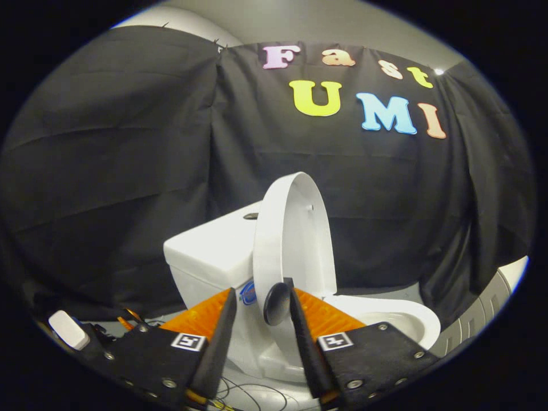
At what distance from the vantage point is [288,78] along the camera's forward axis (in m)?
0.95

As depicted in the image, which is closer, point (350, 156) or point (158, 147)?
point (158, 147)

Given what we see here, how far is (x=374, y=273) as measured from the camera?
3.119ft

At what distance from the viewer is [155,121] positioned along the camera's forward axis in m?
0.69

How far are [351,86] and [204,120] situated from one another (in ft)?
3.09

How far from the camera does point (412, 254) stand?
86.8 centimetres

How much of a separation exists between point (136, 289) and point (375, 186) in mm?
1354

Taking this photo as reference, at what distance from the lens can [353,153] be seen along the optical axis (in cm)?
91.7

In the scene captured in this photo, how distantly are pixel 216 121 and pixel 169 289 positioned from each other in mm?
1088

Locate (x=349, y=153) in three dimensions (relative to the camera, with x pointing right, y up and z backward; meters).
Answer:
(0.410, 0.324, -0.923)

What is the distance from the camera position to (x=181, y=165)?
0.84 meters

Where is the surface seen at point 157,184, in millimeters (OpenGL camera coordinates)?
(-535, 117, -742)

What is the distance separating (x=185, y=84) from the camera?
0.78 metres

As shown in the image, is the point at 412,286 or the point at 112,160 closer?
the point at 112,160

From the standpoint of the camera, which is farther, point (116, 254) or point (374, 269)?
point (374, 269)

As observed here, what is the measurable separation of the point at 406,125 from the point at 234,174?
3.548 feet

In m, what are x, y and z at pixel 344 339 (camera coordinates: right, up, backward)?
(0.034, -0.071, -0.060)

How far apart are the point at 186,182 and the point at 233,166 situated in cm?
27.9

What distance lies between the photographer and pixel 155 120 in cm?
68.9

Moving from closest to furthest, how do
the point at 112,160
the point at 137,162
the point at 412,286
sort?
the point at 112,160 < the point at 137,162 < the point at 412,286

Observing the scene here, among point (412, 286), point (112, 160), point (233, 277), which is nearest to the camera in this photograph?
point (233, 277)

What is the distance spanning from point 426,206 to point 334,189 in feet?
1.90

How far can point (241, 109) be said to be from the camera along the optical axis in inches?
37.99
